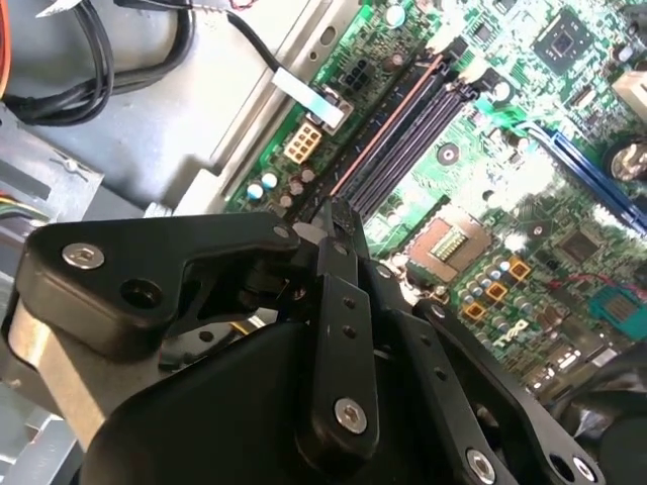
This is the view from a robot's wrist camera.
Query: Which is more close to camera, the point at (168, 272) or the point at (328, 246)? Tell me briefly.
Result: the point at (168, 272)
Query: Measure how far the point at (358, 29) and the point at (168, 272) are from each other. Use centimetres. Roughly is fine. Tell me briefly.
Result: About 16 cm apart.
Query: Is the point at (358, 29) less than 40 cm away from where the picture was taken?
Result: yes
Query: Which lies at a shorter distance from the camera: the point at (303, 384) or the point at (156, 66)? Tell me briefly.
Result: The point at (303, 384) is in front.
